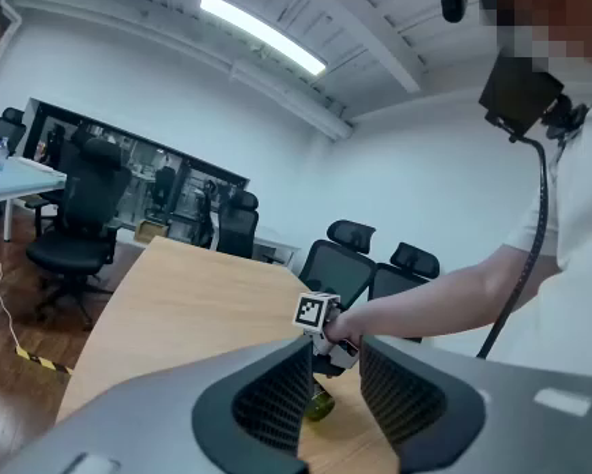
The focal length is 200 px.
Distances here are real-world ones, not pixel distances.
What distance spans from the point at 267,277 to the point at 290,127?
2419mm

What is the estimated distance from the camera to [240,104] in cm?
249.6

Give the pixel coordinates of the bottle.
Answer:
(316, 406)

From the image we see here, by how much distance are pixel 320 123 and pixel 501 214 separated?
2103mm

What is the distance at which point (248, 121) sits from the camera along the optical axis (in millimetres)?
2571

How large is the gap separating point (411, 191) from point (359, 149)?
2.963 feet

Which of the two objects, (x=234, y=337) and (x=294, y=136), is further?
(x=294, y=136)

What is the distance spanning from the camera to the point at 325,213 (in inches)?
82.55

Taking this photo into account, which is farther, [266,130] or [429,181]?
[266,130]

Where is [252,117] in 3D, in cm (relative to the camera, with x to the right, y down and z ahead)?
(-62.7, -156.2, 257.0)

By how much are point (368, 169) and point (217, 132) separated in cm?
199.1

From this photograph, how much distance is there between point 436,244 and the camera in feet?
3.252

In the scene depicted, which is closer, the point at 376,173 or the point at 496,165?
the point at 496,165

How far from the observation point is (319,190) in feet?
7.788

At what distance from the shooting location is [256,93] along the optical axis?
250.4 centimetres

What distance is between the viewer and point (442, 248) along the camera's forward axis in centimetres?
94.7

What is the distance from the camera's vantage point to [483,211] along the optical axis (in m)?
0.781

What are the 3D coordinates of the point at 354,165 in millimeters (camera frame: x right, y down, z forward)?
(557, -717, 1914)
